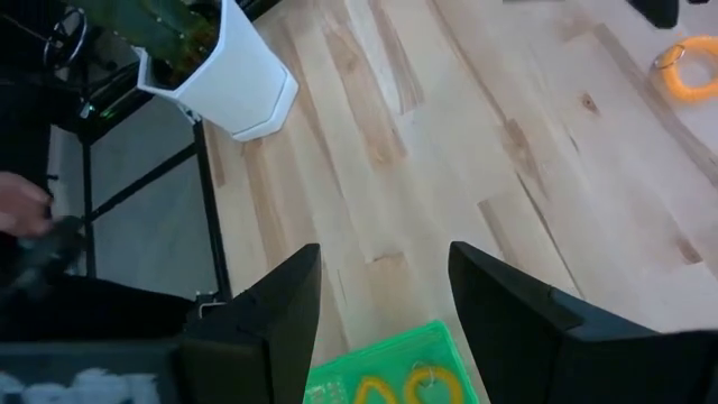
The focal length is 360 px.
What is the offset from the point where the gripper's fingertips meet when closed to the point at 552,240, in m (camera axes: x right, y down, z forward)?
(0.162, 0.017, 0.211)

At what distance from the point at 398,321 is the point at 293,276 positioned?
0.306m

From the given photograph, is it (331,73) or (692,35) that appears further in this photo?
(331,73)

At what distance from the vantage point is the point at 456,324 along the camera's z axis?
341mm

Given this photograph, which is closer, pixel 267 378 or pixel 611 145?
pixel 267 378

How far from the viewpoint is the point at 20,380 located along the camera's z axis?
0.117 feet

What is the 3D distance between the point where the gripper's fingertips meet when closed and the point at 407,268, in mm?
271

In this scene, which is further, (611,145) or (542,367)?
(611,145)

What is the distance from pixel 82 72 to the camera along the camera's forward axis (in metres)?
2.525

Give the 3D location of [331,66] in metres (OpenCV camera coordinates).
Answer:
(-0.033, -0.175, 0.477)

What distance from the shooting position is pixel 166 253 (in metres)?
1.760

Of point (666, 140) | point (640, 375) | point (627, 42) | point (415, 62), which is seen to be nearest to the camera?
point (640, 375)

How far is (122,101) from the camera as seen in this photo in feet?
2.165

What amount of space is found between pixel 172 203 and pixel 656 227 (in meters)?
1.925

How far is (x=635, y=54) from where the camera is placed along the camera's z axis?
1.062 ft

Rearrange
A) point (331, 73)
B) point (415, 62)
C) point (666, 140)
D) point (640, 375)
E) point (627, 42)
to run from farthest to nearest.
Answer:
point (331, 73), point (415, 62), point (627, 42), point (666, 140), point (640, 375)

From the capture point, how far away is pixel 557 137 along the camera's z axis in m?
0.337

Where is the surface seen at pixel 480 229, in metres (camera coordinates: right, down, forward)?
(0.119, 0.028, 0.350)

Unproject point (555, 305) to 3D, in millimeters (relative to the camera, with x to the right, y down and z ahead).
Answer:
(37, 19, 67)

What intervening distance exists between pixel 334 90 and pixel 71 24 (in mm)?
3051

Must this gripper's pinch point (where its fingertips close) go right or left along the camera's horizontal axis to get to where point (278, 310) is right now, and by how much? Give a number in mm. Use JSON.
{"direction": "left", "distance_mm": 25}

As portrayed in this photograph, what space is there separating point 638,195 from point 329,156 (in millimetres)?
310

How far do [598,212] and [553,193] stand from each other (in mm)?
38

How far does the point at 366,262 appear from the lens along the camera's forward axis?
1.293ft

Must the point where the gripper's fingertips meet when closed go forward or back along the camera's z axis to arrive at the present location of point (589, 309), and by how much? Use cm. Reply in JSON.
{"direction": "back", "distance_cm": 4.4}

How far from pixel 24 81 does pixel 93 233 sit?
181.0cm

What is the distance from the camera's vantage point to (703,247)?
0.275 meters
